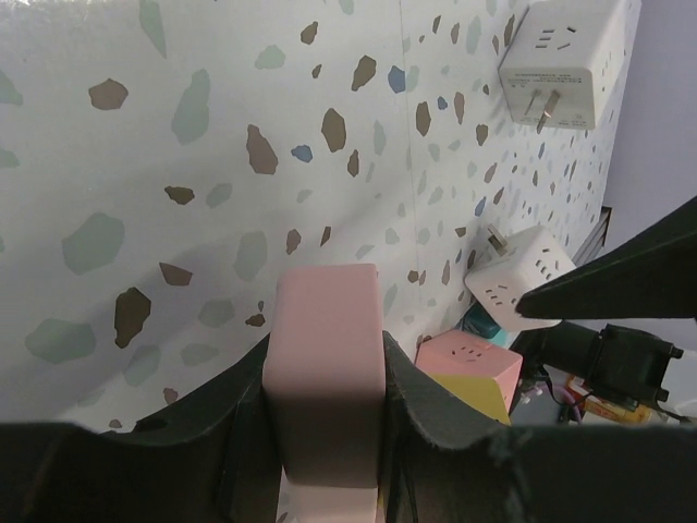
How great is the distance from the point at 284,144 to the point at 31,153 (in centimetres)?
8.4

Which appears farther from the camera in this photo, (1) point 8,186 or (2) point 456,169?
(2) point 456,169

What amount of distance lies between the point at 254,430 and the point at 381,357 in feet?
0.104

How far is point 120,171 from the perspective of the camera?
4.94 inches

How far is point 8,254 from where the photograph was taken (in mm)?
110

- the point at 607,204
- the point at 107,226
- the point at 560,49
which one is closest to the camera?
the point at 107,226

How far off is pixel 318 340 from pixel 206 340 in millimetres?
85

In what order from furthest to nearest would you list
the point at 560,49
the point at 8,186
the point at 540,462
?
the point at 560,49 > the point at 8,186 > the point at 540,462

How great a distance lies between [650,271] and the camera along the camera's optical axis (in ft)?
0.513

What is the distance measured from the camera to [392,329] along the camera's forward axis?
27.5cm

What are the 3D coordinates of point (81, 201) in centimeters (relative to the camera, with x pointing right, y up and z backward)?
(-7.8, 1.8, -12.0)

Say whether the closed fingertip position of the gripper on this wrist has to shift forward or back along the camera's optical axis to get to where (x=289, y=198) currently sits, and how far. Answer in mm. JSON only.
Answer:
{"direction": "forward", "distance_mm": 30}

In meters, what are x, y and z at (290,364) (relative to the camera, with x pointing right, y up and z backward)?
(-0.014, -0.022, -0.094)

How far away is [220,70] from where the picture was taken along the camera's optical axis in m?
0.140

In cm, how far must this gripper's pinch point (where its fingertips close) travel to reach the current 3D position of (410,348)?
16.3

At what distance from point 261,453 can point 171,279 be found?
0.247 ft

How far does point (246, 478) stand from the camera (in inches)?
3.36

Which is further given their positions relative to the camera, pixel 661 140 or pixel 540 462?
pixel 661 140

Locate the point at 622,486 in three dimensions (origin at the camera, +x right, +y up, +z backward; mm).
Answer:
(20, -16, -31)

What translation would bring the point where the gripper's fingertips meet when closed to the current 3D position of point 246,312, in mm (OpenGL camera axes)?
(-37, 5, -30)

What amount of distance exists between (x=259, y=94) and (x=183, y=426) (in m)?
0.123

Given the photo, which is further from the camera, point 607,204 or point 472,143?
point 607,204

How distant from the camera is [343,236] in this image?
0.212m

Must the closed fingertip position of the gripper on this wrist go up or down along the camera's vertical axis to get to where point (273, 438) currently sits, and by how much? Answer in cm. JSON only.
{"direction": "down", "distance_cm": 2.3}

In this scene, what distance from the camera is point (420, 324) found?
0.303 m

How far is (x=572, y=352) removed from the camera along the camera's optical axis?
1.663 feet

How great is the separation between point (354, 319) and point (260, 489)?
46mm
